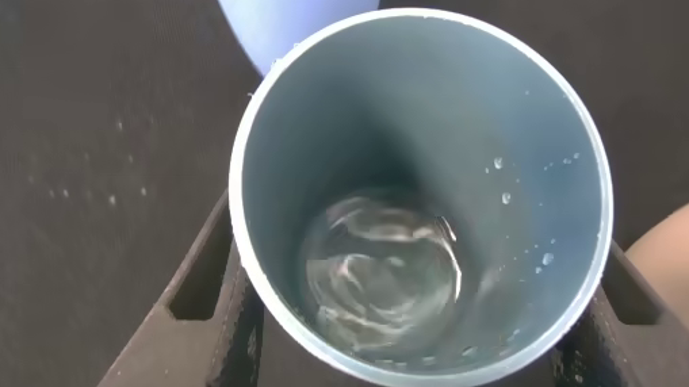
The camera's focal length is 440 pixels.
- What depth does the camera see point [148, 226] at (inches)? Just the number.
= 8.4
- Which is nearer to the camera, would you say: the green cup located at [547, 133] or point [669, 198]?
= green cup located at [547, 133]
- camera to point [668, 35] distance pls
Use inches. Just the number.
= 10.2
- How much distance separates the camera from point [180, 160] (inches)? Just the number.
= 8.9
